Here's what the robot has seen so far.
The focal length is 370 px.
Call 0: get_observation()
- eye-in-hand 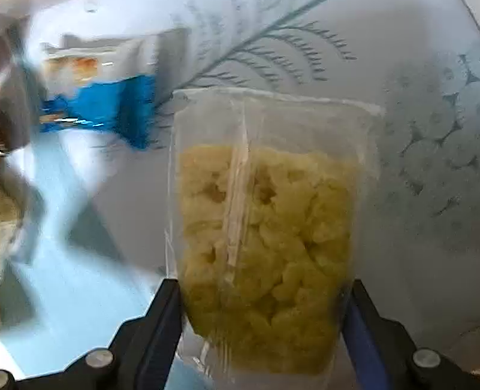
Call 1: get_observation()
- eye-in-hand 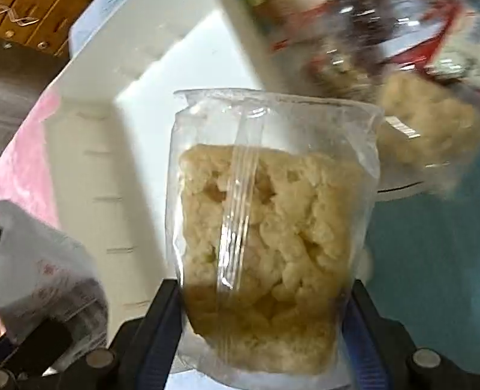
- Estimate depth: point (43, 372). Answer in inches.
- around 6.1 inches
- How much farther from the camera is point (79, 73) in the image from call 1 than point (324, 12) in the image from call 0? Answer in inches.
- 8.9 inches
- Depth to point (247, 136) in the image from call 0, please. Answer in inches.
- around 4.1 inches
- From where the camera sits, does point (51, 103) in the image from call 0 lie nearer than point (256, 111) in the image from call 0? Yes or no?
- no
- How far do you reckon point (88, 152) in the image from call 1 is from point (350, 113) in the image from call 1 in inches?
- around 14.3 inches
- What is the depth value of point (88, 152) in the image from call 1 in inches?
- around 15.7 inches
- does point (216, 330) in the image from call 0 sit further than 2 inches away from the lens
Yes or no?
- yes
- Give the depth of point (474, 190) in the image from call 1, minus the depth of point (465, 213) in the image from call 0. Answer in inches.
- 3.1 inches
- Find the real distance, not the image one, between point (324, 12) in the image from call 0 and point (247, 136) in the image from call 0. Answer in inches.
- around 3.0 inches
